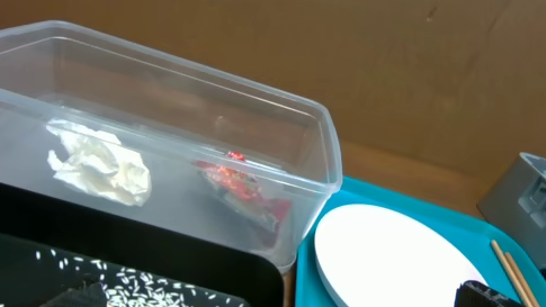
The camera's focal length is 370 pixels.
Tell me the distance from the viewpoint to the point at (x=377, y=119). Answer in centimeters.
62.4 cm
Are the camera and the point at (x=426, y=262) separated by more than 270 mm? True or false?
True
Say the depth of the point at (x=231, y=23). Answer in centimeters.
55.4 cm
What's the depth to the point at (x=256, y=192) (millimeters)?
273 mm
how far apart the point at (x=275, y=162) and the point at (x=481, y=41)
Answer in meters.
0.378 m
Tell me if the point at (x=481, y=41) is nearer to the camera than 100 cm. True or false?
True
